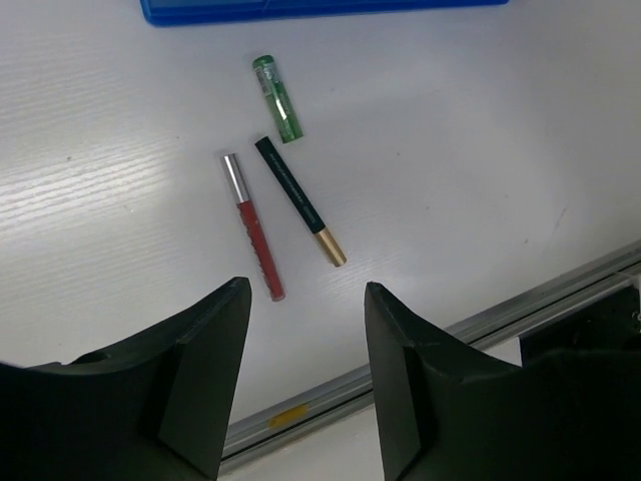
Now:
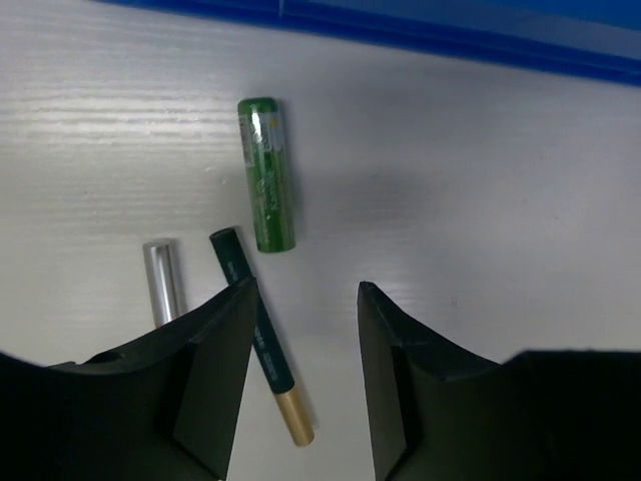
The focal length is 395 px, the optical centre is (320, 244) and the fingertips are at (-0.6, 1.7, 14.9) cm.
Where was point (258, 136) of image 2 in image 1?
[269, 76]
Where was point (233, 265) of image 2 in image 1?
[273, 154]
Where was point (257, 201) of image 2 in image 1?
[278, 112]
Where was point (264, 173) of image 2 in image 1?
[277, 96]
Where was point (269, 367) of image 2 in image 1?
[309, 214]
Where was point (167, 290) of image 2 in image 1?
[239, 179]
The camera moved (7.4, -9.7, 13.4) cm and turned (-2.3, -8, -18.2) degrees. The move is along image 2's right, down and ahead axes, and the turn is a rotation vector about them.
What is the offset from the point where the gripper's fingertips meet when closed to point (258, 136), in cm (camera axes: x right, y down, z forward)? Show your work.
Same point in image 1: (269, 76)
Lens distortion: small
With the camera's turn undone = (269, 76) rotated by (2.3, 8, 18.2) degrees = (382, 58)
Disparity in x = 382 - 258 = 124 px
Pixels from centre = 382 - 320 = 62 px
Depth = (focal length × move right - pixels from centre × move ahead) / disparity = (395 × 7.4 - 62 × 13.4) / 124 = (2923 - 830.8) / 124 = 2092.2 / 124 = 16.9 cm
Right of the camera = (x - centre x) × depth / focal length = (258 - 320) × 16.9 / 395 = -2.7 cm
Down from the camera = (y - centre y) × depth / focal length = (136 - 244) × 16.9 / 395 = -4.6 cm
Offset = (right, down, depth) - fingertips = (-2.7, -4.6, 16.9) - (-0.6, 1.7, 14.9) = (-2.1, -6.3, 2.0) cm
If I closed now, would that point be between the fingertips? no
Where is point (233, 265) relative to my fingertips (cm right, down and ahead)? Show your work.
Same point in image 1: (273, 154)
Lens distortion: small
With the camera's turn undone = (273, 154) rotated by (2.3, 8, 18.2) degrees = (360, 136)
Disparity in y = 136 - 265 = -129 px
Pixels from centre = 136 - 244 = -108 px
Depth = (focal length × move down - pixels from centre × move ahead) / disparity = (395 × (-9.7) - (-108) × 13.4) / (-129) = (-3831.5 - (-1447.2)) / (-129) = -2384.3 / (-129) = 18.5 cm
Right of the camera = (x - centre x) × depth / focal length = (233 - 320) × 18.5 / 395 = -4.1 cm
Down from the camera = (y - centre y) × depth / focal length = (265 - 244) × 18.5 / 395 = 1.0 cm
Offset = (right, down, depth) - fingertips = (-4.1, 1.0, 18.5) - (-0.6, 1.7, 14.9) = (-3.5, -0.7, 3.6) cm
If I closed now, would that point be between the fingertips? no
